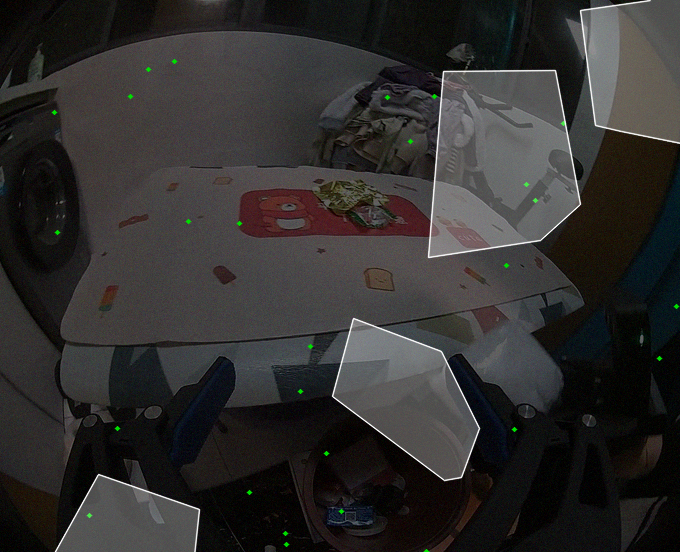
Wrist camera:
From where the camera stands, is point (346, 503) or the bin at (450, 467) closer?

bin at (450, 467)

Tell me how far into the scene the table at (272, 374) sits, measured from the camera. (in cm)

23

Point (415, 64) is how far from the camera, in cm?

121

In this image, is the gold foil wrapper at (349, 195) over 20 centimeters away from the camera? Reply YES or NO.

YES

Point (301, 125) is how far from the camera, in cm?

113

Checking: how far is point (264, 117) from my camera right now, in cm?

102

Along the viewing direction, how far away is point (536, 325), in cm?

35

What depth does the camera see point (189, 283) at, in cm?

28

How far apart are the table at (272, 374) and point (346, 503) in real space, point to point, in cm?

39

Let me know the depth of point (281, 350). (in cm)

25

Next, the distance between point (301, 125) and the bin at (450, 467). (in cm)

141

